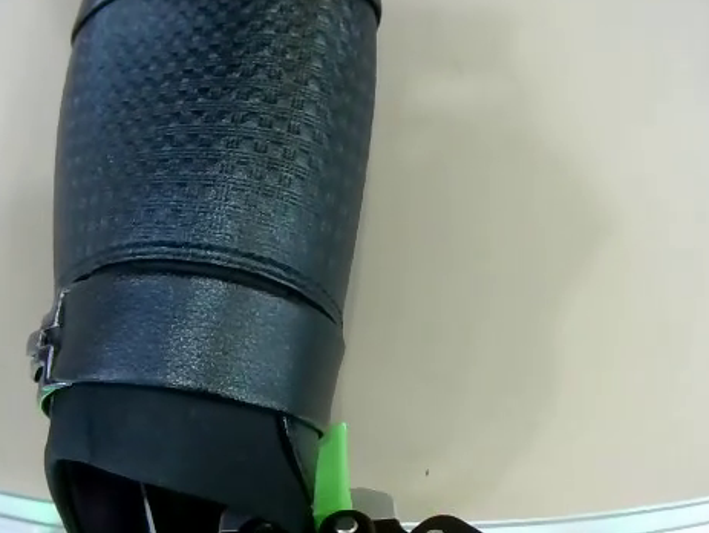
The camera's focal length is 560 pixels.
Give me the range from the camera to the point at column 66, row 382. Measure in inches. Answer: 3.8 inches
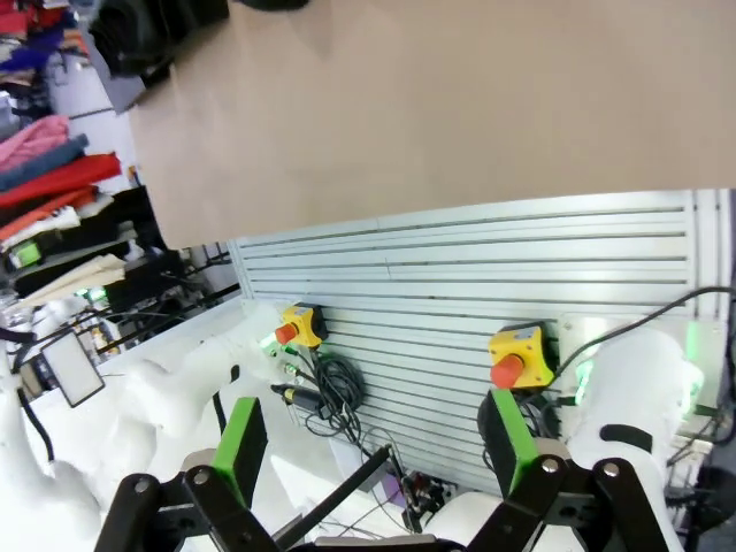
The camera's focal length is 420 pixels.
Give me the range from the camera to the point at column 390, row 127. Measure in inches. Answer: 17.5 inches
